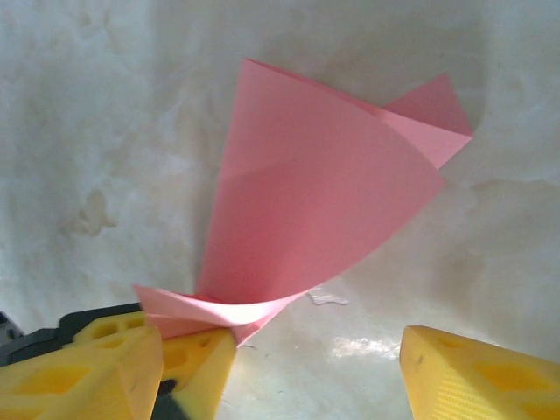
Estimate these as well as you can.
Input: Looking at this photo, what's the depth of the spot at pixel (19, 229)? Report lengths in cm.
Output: Around 30.0 cm.
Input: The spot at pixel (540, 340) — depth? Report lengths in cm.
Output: Around 9.2 cm.
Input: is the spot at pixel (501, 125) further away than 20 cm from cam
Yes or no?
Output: No.
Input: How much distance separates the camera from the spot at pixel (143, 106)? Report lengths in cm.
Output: Around 16.8 cm.
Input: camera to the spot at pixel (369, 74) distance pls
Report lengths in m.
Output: Around 0.103 m.
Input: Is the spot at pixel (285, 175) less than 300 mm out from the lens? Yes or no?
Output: Yes.
